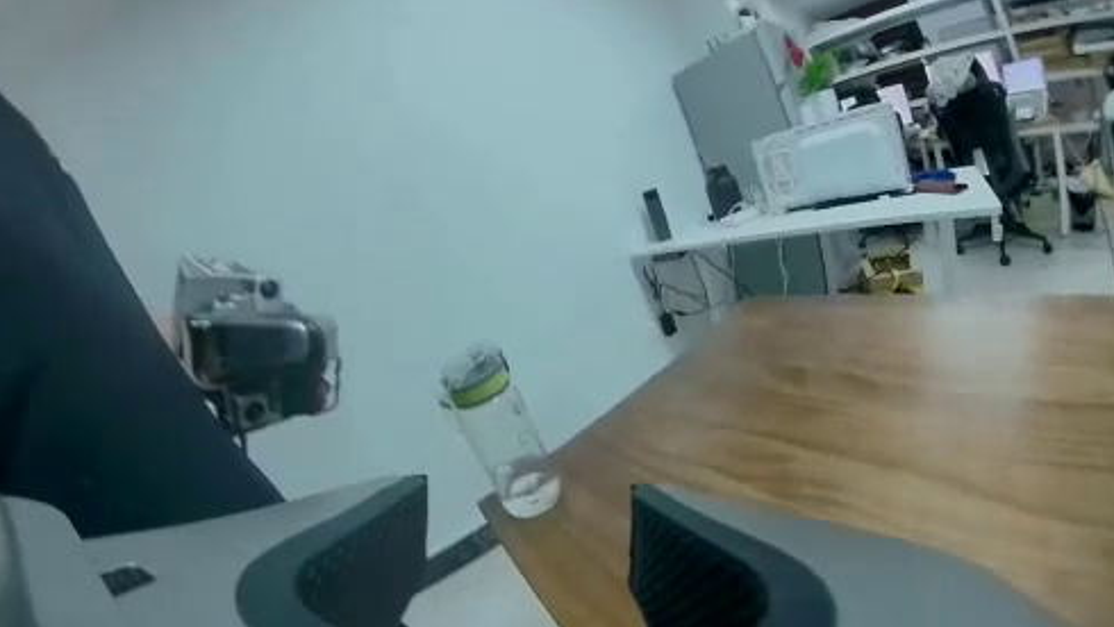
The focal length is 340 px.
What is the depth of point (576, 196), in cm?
127.9
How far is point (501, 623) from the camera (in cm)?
87.5
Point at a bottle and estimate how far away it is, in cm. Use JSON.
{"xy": [496, 430], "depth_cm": 30.2}
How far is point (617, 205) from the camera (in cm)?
136.7
